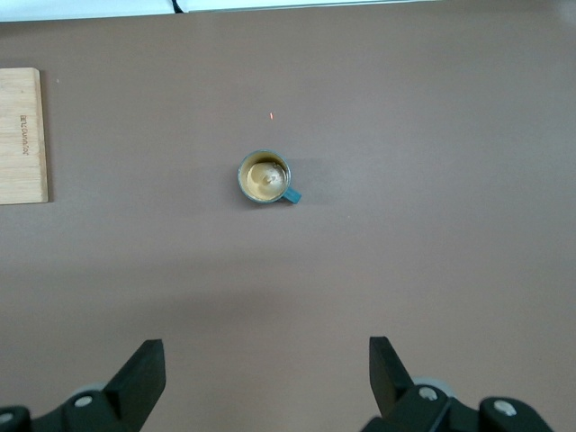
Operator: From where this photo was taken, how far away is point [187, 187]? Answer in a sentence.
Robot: Point [187, 187] sits 24.8 inches from the camera.
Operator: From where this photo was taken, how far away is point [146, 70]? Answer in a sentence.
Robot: Point [146, 70] sits 24.6 inches from the camera.
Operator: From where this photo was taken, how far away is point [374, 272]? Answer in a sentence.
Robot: Point [374, 272] sits 24.9 inches from the camera.
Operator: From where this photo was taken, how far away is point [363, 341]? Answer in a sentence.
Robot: Point [363, 341] sits 25.0 inches from the camera.
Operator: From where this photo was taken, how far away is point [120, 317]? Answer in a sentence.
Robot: Point [120, 317] sits 24.9 inches from the camera.
